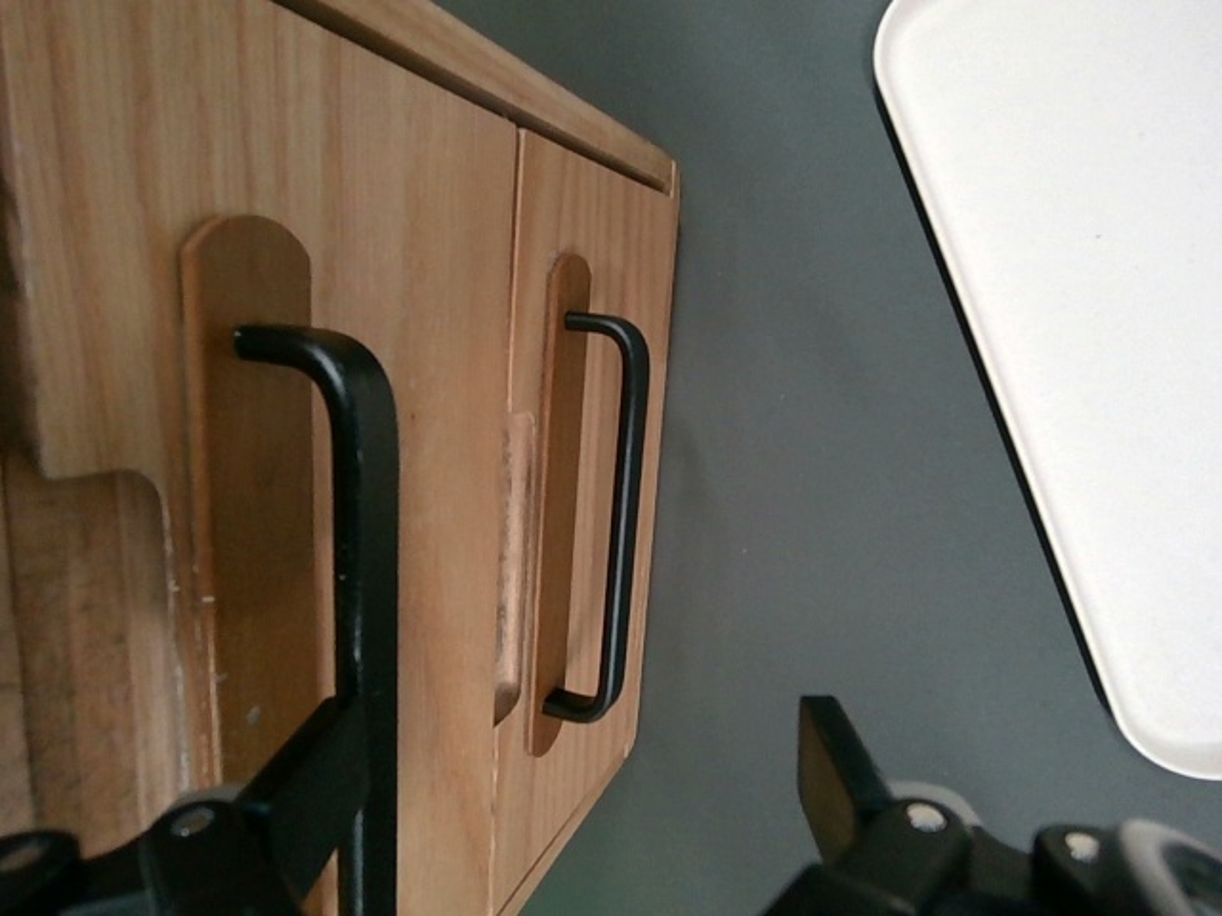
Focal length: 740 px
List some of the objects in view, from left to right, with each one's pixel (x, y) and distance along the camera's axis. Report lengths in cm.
wooden cabinet: [165, 598]; 14.6 cm
white tray: [1064, 157]; 32.2 cm

